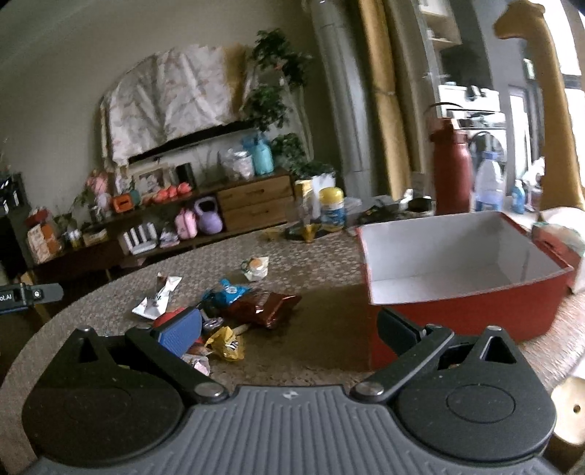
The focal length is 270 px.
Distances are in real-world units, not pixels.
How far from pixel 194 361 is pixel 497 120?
2.31 meters

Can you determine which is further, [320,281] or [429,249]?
[320,281]

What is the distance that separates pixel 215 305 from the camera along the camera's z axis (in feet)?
1.54

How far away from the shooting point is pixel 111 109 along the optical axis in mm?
1576

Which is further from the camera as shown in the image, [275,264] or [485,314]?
[275,264]

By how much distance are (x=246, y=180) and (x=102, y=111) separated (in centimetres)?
132.2

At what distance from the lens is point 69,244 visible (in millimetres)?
1827

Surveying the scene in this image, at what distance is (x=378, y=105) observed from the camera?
1.51 m

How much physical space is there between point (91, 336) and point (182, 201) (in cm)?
185.8

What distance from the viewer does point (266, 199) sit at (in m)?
1.82

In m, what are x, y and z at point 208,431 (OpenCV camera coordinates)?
(-0.016, 0.036, 0.042)

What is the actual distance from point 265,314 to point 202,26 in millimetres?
2150

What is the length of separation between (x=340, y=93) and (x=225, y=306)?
165.2 cm

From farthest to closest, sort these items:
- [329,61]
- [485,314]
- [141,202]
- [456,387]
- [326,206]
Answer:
[141,202]
[329,61]
[326,206]
[485,314]
[456,387]

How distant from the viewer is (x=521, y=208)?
5.464 ft

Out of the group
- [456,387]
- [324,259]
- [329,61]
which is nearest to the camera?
[456,387]

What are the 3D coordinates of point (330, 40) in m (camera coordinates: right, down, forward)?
(0.267, -1.345, 1.429)

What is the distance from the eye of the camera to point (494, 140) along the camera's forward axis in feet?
4.97

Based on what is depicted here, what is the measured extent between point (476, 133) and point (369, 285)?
1.89m

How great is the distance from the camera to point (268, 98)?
1.63 meters

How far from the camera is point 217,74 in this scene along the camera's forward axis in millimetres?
1639

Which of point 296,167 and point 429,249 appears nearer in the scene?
point 429,249

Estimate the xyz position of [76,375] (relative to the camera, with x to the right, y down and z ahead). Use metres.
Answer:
(-0.056, 0.034, 0.049)
